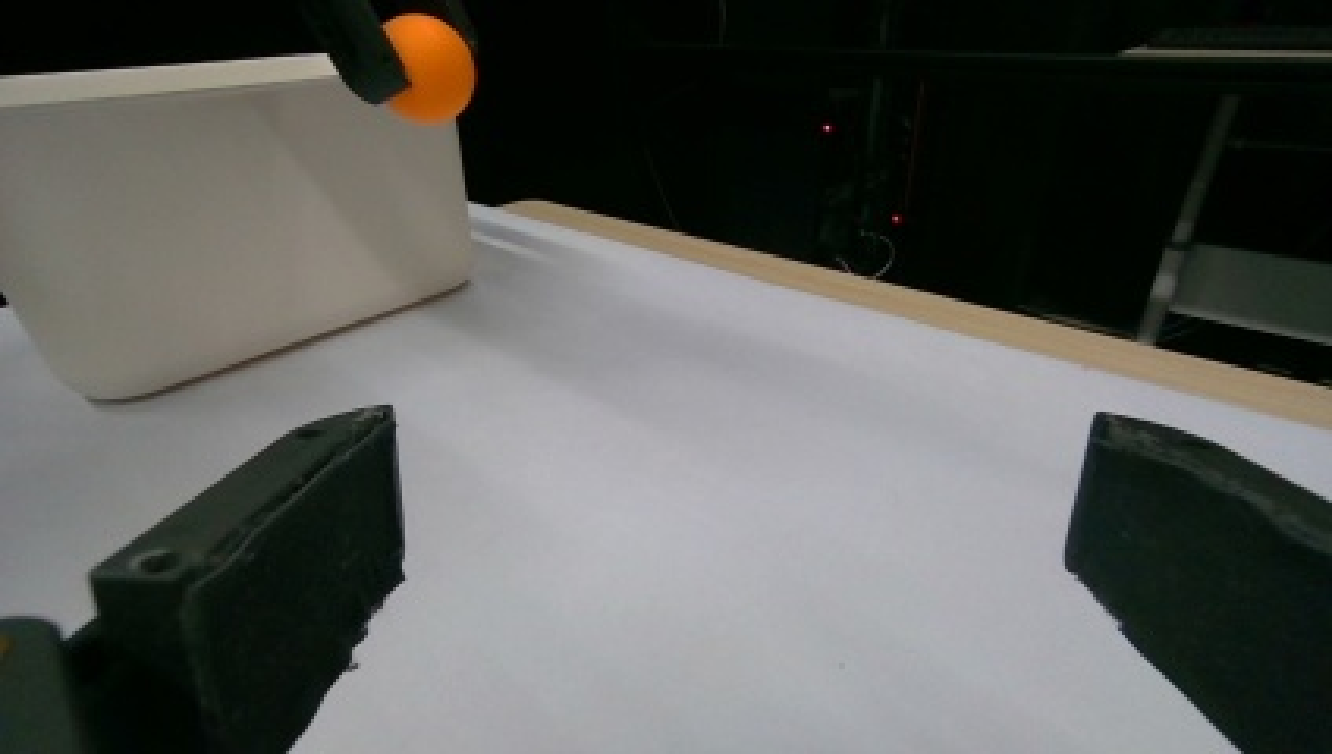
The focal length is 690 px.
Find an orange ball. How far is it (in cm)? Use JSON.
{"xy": [431, 48], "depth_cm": 25.8}
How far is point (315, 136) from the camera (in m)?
0.371
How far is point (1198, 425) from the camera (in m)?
0.307
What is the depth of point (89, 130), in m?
0.301
